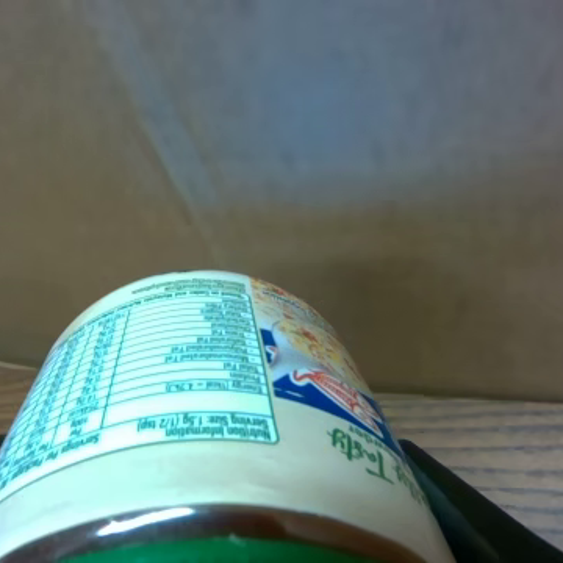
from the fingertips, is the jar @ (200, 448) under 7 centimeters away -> yes
